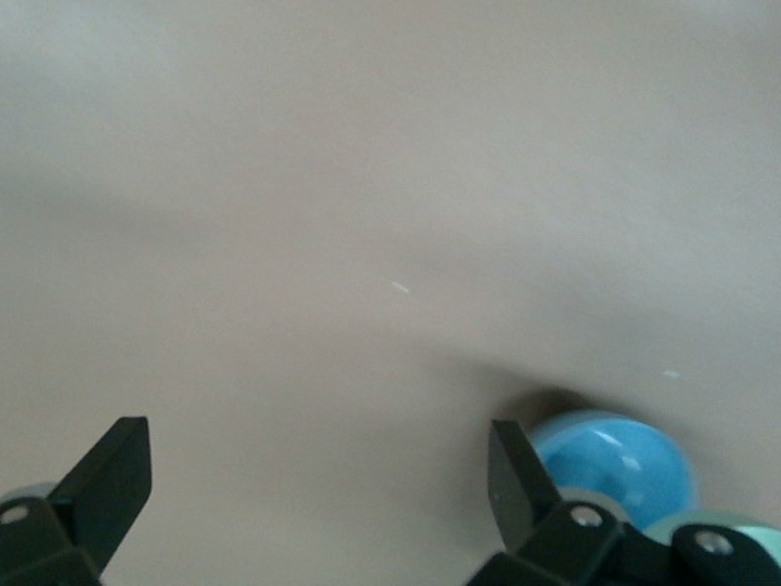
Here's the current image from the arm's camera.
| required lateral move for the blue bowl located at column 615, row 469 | Right |
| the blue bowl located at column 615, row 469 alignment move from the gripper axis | 21.5 centimeters right and 14.6 centimeters down |
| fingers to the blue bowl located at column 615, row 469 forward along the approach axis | 27.4 centimeters |
